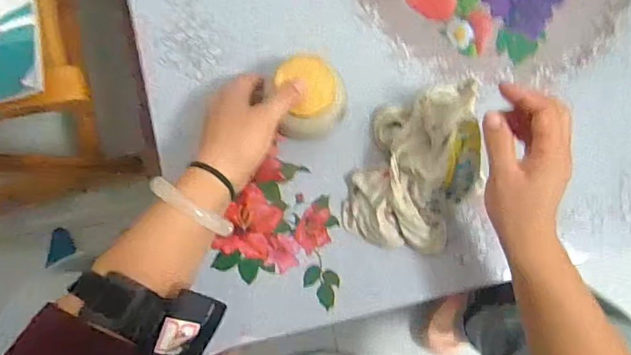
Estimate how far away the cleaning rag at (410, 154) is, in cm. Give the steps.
Edges: (466, 79), (394, 249)
True size ≈ 18.3 cm
Size in the image = √((466 - 394)² + (249 - 79)²) = 185 px
Focal length ≈ 460 px
Distance from the camera = focal length · true size / size in the image = 460 · 18.3 / 185 = 45.5 cm
